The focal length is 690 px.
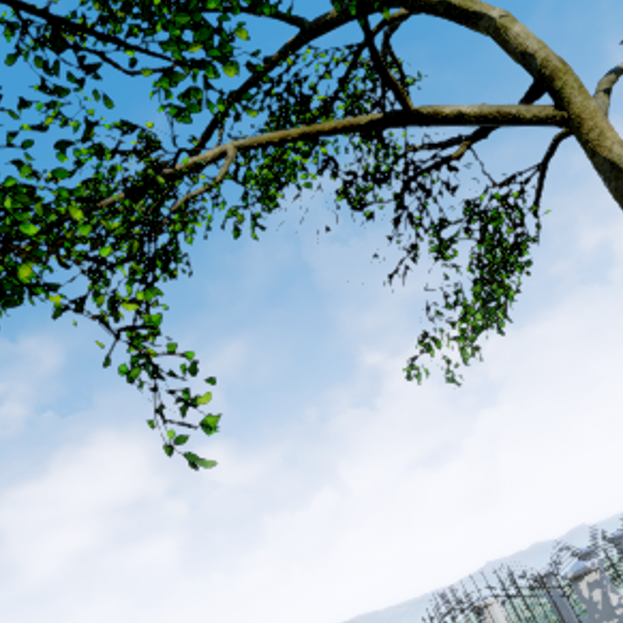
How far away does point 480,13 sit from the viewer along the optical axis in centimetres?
1973

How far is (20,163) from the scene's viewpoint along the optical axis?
9.05 meters

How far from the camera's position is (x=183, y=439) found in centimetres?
764

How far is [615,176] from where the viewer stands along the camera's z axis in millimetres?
17021

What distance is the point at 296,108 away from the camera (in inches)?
927

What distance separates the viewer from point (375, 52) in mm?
18489

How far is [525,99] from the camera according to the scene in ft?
64.3

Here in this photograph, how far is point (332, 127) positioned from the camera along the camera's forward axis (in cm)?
1981
